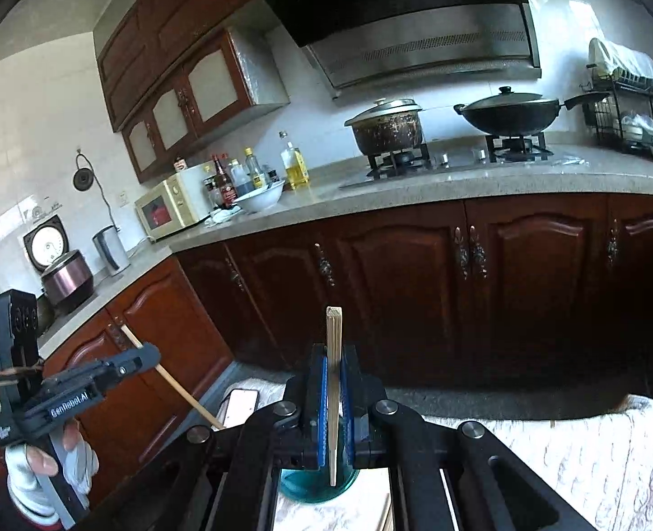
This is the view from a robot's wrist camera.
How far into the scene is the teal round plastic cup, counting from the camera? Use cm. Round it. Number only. 25
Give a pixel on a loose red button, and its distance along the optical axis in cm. Not visible.
